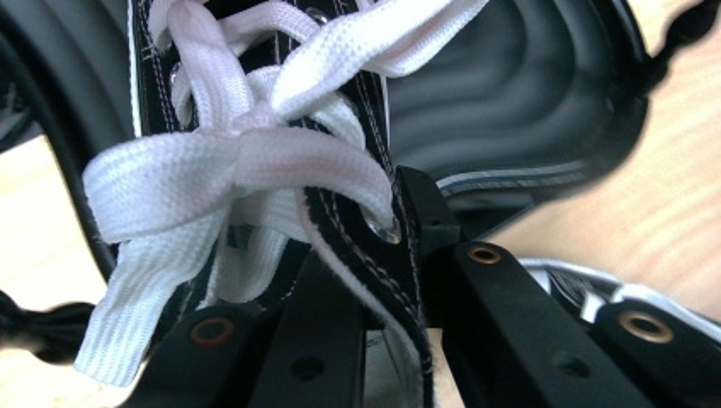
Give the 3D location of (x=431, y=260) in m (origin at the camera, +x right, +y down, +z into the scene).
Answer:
(0.016, 0.013, 0.084)

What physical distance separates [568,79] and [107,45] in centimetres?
24.5

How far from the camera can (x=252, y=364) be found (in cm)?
6.0

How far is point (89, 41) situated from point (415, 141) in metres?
0.175

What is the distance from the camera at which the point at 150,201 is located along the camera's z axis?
2.73 inches

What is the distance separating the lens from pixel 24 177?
1.048 feet

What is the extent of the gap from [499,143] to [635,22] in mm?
91

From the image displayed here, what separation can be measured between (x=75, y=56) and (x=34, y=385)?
233 millimetres

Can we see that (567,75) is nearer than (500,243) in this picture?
Yes

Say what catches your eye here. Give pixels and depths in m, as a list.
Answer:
- black canvas shoe [340, 211]: 0.076 m

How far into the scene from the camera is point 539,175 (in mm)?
182

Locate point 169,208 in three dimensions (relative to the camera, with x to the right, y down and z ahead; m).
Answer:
(-0.037, 0.001, 0.071)

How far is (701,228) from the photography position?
26.5 centimetres

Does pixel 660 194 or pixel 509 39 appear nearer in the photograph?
pixel 509 39

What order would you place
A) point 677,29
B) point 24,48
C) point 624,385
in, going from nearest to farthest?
point 624,385, point 677,29, point 24,48

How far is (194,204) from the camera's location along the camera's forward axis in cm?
7.2

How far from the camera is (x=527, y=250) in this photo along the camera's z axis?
27.1 cm

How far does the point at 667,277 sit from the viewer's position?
0.833 ft
